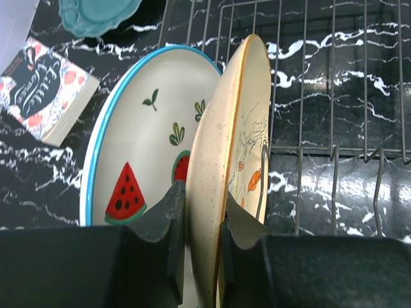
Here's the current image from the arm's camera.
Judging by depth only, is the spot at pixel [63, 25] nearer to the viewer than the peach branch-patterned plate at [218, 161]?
Nope.
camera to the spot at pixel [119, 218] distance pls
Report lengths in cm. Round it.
13 cm.
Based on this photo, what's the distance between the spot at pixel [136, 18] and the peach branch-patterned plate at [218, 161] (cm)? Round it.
41 cm.
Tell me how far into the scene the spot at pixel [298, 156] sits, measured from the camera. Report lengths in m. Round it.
0.28 m.
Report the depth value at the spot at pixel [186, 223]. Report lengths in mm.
110 mm.
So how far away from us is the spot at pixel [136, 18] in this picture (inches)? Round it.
16 in.
